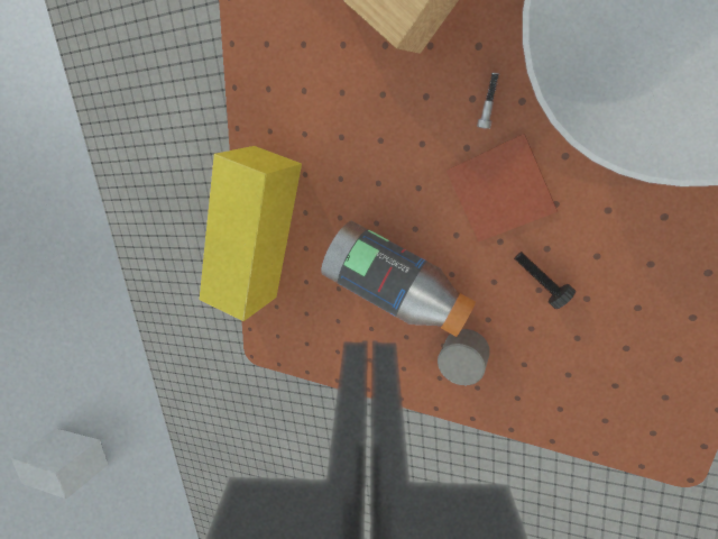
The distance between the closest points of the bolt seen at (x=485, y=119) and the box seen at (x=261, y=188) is 14.4 centimetres.
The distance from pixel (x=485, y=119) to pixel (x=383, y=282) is 13.1 centimetres.
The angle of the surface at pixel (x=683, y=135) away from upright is 44°.
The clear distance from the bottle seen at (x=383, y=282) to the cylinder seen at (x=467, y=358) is 0.7 centimetres.
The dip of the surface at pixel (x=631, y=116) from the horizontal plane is 44°.
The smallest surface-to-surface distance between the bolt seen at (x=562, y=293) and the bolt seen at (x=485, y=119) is 8.8 centimetres.
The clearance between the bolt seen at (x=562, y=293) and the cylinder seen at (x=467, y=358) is 6.0 centimetres.
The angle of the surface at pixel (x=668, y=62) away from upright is 90°.
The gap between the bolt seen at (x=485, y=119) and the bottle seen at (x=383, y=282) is 10.1 centimetres.
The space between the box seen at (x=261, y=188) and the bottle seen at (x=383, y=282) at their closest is 5.4 centimetres.
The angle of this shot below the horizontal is 59°.
